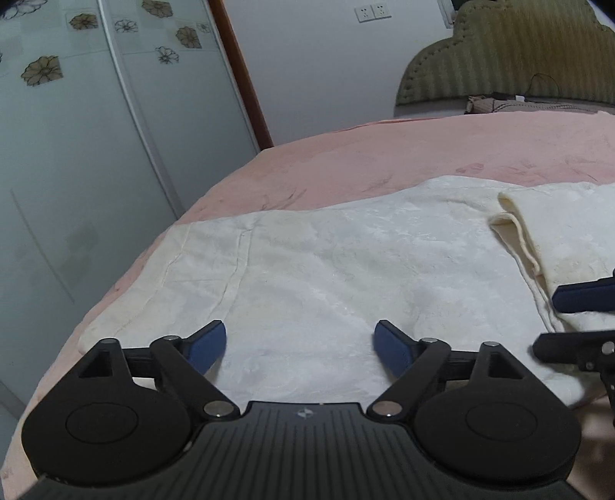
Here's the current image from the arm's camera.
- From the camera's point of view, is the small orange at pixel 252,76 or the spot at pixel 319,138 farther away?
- I can't see the small orange here.
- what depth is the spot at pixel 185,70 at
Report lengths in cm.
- 98.5 cm
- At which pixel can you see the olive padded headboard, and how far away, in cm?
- 499,58, 95.8 cm
